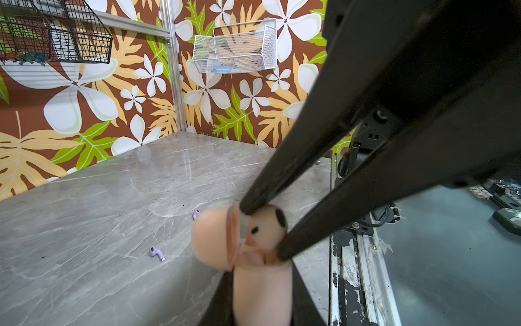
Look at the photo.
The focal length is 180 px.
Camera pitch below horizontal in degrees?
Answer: 26
